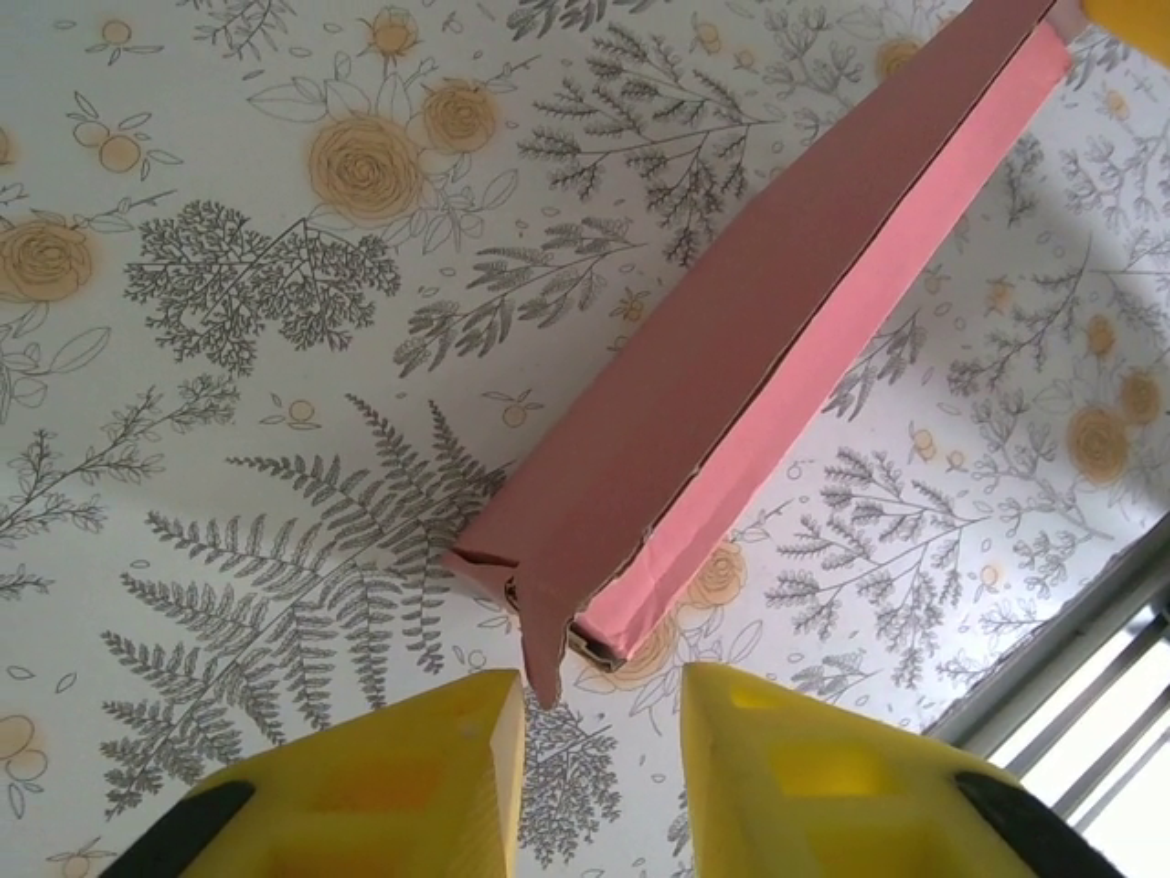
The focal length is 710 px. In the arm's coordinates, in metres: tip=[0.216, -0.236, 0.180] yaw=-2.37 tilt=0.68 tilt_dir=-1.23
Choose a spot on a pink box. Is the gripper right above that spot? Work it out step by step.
Pink box: pixel (883, 196)
Going straight down, the gripper lands at: (452, 610)
Offset right in the picture ≈ 0.077 m
Offset up in the picture ≈ 0.098 m
Picture right, in the arm's axes = (cos(yaw), sin(yaw)) = (cos(-2.37), sin(-2.37)) = (-0.717, -0.697)
Picture up, in the arm's axes = (-sin(yaw), cos(yaw)) = (0.697, -0.717)
Move = offset right × picture right + offset up × picture up = 0.077 × (-0.717, -0.697) + 0.098 × (0.697, -0.717) = (0.013, -0.124) m
Goal = tip + move = (0.216, -0.236) + (0.013, -0.124) = (0.229, -0.360) m
Distance to move = √(0.013² + (-0.124)²) = 0.125 m
Lined up (within 0.02 m)? 0.125 ≥ 0.02, so no
